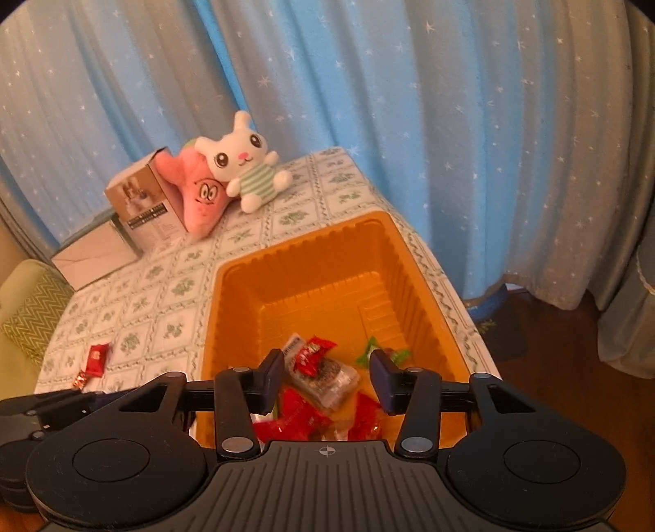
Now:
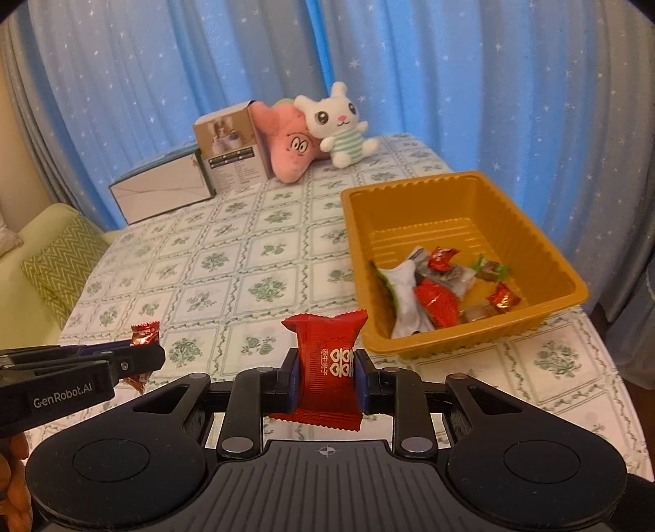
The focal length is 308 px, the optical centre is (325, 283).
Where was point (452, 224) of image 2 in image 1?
[354, 283]
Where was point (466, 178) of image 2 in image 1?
[366, 223]
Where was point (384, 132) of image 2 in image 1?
[311, 151]
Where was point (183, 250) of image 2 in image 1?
[109, 328]
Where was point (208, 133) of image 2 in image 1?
[120, 196]
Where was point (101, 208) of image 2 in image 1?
hidden
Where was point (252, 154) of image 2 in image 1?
[165, 210]
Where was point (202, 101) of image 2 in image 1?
[132, 146]
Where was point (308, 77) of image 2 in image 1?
[216, 107]
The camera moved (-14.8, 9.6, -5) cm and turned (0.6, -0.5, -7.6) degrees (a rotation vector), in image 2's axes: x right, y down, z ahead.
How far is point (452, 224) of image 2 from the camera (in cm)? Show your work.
Match in image 1: (354, 283)
Lens distortion: too large to triangulate
Depth by eye ~ 41.7 cm
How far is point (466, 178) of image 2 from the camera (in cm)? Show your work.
Match in image 1: (366, 223)
Lens distortion: too large to triangulate
Depth by eye ~ 39.6 cm
